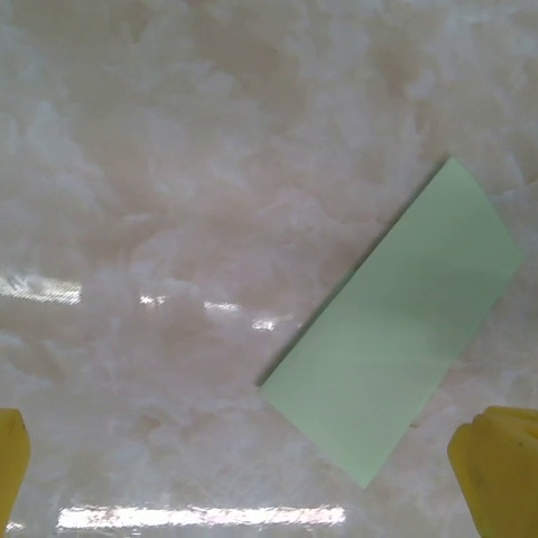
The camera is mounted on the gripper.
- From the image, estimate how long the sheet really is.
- 19.5 centimetres.
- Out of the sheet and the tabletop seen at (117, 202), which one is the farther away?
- The sheet.
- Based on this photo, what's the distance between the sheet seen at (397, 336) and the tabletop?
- 18.6 centimetres.
